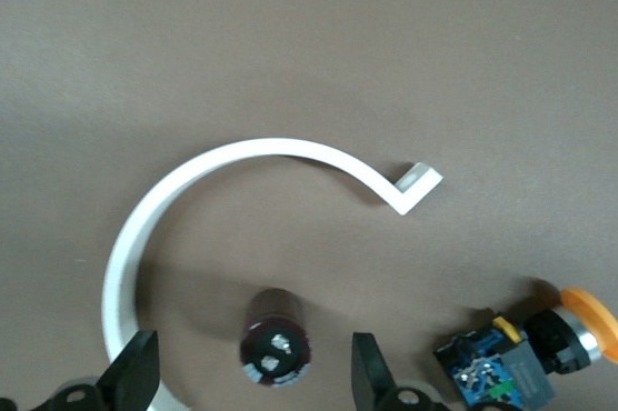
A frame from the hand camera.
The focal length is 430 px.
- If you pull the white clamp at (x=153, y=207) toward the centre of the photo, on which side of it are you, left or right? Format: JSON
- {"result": "right"}
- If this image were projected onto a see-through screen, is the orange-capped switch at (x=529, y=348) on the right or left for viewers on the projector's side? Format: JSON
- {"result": "right"}
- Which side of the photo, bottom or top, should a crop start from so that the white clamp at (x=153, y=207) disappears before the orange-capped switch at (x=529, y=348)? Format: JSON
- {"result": "top"}
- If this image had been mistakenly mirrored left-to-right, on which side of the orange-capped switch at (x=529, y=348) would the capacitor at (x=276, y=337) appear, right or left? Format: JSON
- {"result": "right"}
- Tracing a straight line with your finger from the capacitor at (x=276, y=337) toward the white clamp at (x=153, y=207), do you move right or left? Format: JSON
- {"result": "left"}
